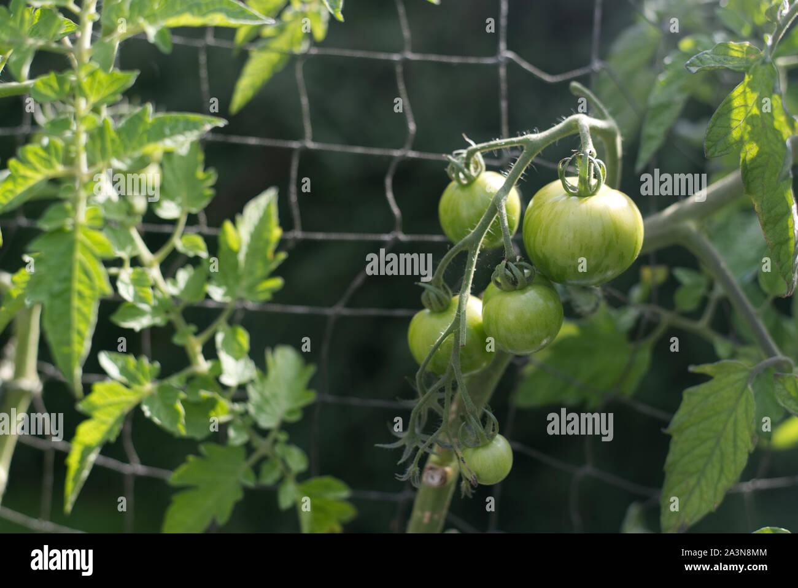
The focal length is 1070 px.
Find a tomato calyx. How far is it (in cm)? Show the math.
Position in the image: (512, 275)
Opposite edges: (491, 278), (534, 272)
Apparent size = √((534 − 491)² + (278 − 272)²) = 43 px
Physical size ≈ 2.1 cm
Distance from the camera = focal length × physical size / apparent size = 1070 × 2.1 / 43 = 52.3 cm
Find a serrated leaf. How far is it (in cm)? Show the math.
Position in the image: (707, 444)
Opposite edges: (675, 531), (736, 361)
Apparent size = √((736 − 675)² + (531 − 361)²) = 181 px
Physical size ≈ 9.9 cm
Distance from the camera = focal length × physical size / apparent size = 1070 × 9.9 / 181 = 58.5 cm
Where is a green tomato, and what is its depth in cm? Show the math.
Position in the image: (581, 234)
Opposite edges: (523, 231), (641, 239)
Apparent size = √((641 − 523)² + (239 − 231)²) = 118 px
Physical size ≈ 5.5 cm
Distance from the camera = focal length × physical size / apparent size = 1070 × 5.5 / 118 = 49.9 cm
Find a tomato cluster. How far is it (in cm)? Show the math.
Position in the image: (525, 291)
Opposite edges: (463, 456), (601, 183)
Apparent size = √((601 − 463)² + (456 − 183)²) = 306 px
Physical size ≈ 14.3 cm
Distance from the camera = focal length × physical size / apparent size = 1070 × 14.3 / 306 = 50.0 cm
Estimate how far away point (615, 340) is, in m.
0.782
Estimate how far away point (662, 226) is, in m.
0.647
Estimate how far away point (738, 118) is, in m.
0.521
